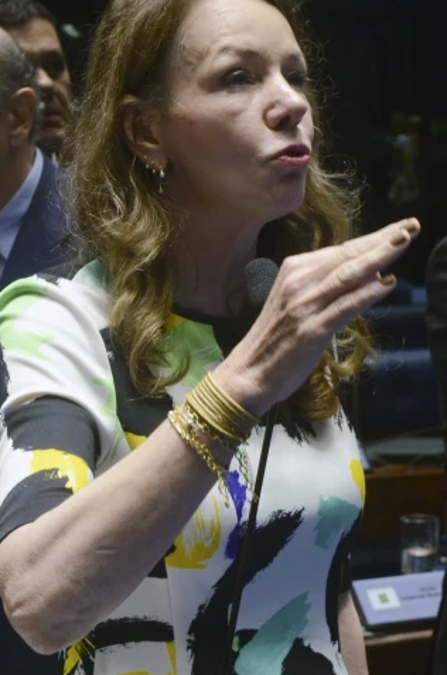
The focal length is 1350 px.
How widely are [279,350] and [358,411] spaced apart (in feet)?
9.69

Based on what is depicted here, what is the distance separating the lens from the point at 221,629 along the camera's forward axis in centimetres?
127

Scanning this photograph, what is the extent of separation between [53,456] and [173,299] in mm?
311

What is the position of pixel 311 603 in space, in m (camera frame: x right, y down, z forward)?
(0.09, 0.26, 1.33)

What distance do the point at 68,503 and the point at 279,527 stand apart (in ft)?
1.02

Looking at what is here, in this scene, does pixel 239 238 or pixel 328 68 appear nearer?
pixel 239 238

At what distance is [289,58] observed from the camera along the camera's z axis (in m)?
1.38

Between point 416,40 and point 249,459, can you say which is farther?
point 416,40

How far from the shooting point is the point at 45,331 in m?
1.25

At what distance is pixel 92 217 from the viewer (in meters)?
1.43

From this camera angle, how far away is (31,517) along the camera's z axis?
1070 mm

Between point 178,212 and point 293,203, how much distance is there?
140mm

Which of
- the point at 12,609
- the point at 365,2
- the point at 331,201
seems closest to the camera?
the point at 12,609

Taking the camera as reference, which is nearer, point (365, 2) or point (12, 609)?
point (12, 609)

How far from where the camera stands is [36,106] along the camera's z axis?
7.40ft

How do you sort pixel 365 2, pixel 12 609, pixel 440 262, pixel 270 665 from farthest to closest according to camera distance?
1. pixel 365 2
2. pixel 440 262
3. pixel 270 665
4. pixel 12 609

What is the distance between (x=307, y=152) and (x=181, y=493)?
433mm

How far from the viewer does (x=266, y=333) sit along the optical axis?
1057mm

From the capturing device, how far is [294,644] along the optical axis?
4.31 ft

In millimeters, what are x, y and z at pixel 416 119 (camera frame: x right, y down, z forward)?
(595, -671, 4165)

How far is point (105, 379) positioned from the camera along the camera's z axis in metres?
1.26

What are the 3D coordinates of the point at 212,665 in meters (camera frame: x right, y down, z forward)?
(-0.01, 0.31, 1.25)

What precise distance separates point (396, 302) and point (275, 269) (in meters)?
2.97
